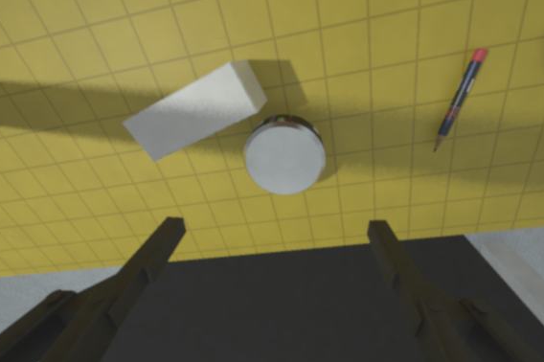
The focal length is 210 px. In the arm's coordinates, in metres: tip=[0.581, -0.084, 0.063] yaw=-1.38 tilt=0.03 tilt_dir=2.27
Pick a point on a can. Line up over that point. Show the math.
Can: pixel (284, 155)
Spot straight below the gripper: (288, 147)
Gap right in the image ≈ -0.003 m
Gap up in the image ≈ -0.010 m
Image right, in the arm's axes = (cos(yaw), sin(yaw)) = (cos(-1.38), sin(-1.38)) = (0.190, -0.982)
Image up, in the arm's axes = (-sin(yaw), cos(yaw)) = (0.982, 0.190)
Move = gap right · image right + gap up · image up = -0.003 · (0.190, -0.982) + (-0.010) · (0.982, 0.190) = (-0.010, 0.001) m
Goal = tip + move = (0.581, -0.084) + (-0.010, 0.001) = (0.571, -0.083) m
Length of the move = √((-0.010)² + 0.001²) = 0.010 m
Lined up to begin with (within 0.02 m)? 0.010 < 0.02, so yes
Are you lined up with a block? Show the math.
Block: pixel (197, 110)
Spot straight below the gripper: (288, 147)
Gap right in the image ≈ -0.074 m
Gap up in the image ≈ 0.040 m
Image right, in the arm's axes = (cos(yaw), sin(yaw)) = (cos(-1.38), sin(-1.38)) = (0.190, -0.982)
Image up, in the arm's axes = (-sin(yaw), cos(yaw)) = (0.982, 0.190)
Move = gap right · image right + gap up · image up = -0.074 · (0.190, -0.982) + 0.040 · (0.982, 0.190) = (0.025, 0.080) m
Goal = tip + move = (0.581, -0.084) + (0.025, 0.080) = (0.606, -0.004) m
Length of the move = √(0.025² + 0.080²) = 0.084 m
Lined up (within 0.02 m)? 0.084 ≥ 0.02, so no
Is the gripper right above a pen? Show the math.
Pen: pixel (461, 95)
Spot straight below the gripper: (288, 147)
Gap right in the image ≈ 0.166 m
Gap up in the image ≈ 0.046 m
Image right, in the arm's axes = (cos(yaw), sin(yaw)) = (cos(-1.38), sin(-1.38)) = (0.190, -0.982)
Image up, in the arm's axes = (-sin(yaw), cos(yaw)) = (0.982, 0.190)
Move = gap right · image right + gap up · image up = 0.166 · (0.190, -0.982) + 0.046 · (0.982, 0.190) = (0.077, -0.154) m
Goal = tip + move = (0.581, -0.084) + (0.077, -0.154) = (0.658, -0.238) m
Length of the move = √(0.077² + (-0.154)²) = 0.172 m
Lined up (within 0.02 m)? 0.172 ≥ 0.02, so no
